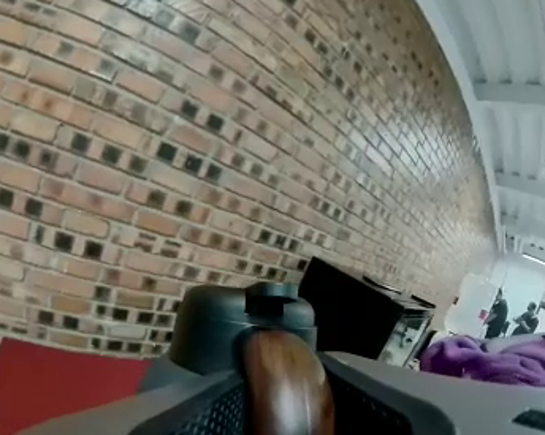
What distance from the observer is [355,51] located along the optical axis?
792 mm

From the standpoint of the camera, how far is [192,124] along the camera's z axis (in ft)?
1.932

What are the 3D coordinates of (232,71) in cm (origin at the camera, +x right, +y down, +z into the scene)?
(-11.1, -40.2, 60.2)

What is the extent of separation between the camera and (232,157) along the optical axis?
2.194 feet

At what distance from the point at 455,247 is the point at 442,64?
172.0cm

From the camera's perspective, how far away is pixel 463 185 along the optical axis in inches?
68.27

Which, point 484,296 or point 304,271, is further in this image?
point 484,296

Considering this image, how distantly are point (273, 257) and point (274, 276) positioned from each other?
0.268 feet

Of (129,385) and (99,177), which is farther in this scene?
(99,177)

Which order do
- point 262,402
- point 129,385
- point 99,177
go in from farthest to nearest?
point 99,177, point 129,385, point 262,402

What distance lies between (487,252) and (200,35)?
16.255 feet

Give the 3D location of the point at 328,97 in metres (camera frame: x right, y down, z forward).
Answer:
(0.195, -0.426, 0.784)

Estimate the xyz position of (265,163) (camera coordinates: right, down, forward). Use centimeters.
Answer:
(-2.2, -16.7, 72.8)

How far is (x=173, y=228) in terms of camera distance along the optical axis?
0.632 m

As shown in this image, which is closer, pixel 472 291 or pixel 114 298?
pixel 114 298

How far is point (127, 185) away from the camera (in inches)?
21.41

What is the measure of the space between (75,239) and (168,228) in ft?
0.805

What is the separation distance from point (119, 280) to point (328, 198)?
29.84 inches

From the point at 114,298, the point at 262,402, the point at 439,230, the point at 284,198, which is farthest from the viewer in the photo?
the point at 439,230

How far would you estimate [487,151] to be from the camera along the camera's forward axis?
6.494ft

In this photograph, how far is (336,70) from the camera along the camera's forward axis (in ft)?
2.534

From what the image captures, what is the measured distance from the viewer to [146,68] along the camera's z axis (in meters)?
0.493

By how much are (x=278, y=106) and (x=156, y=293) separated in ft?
2.200
